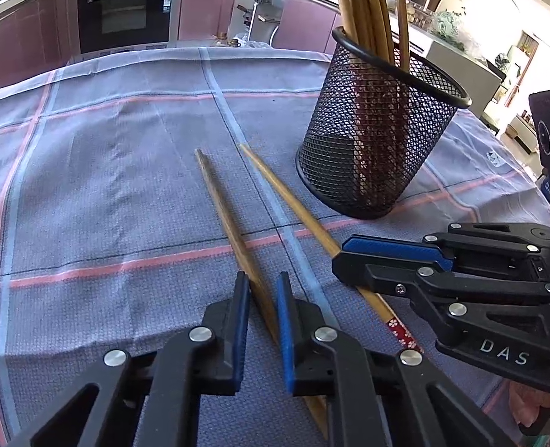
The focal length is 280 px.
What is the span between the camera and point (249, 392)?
10.1cm

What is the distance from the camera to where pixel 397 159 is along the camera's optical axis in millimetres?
142

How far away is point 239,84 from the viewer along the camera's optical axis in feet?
0.801

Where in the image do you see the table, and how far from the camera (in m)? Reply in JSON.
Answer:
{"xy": [76, 189], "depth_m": 0.134}

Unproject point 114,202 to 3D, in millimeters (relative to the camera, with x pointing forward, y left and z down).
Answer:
(138, 90, -11)

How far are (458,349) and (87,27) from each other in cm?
247.3

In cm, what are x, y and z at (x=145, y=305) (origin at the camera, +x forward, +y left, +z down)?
(11.2, 5.8, 3.7)

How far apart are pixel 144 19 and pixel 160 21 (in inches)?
5.22

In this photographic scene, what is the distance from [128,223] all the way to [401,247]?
0.140 metres

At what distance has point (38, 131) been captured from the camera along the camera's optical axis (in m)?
0.151

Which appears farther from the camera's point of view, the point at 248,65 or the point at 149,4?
the point at 149,4

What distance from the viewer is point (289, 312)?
0.094 meters

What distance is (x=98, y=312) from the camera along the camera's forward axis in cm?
10.2

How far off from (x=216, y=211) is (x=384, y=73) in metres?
0.112

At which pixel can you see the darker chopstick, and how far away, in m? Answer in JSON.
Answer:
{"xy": [228, 230], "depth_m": 0.147}

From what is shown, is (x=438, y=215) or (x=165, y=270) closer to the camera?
(x=165, y=270)

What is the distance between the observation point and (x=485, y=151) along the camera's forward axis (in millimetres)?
316

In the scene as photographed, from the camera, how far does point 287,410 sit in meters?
0.099

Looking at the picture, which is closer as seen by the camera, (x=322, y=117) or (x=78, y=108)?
(x=322, y=117)
